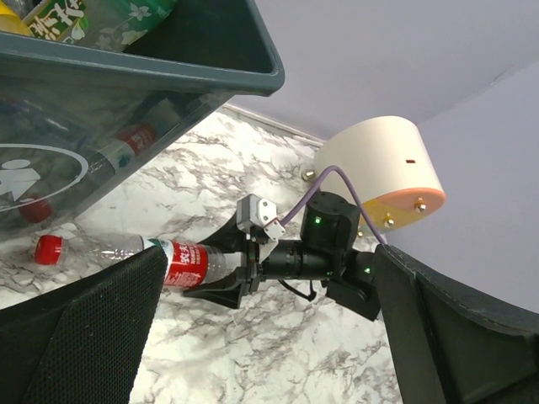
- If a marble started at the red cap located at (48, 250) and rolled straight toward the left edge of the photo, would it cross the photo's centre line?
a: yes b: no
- b
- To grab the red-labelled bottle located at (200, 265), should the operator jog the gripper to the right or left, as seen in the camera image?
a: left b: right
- a
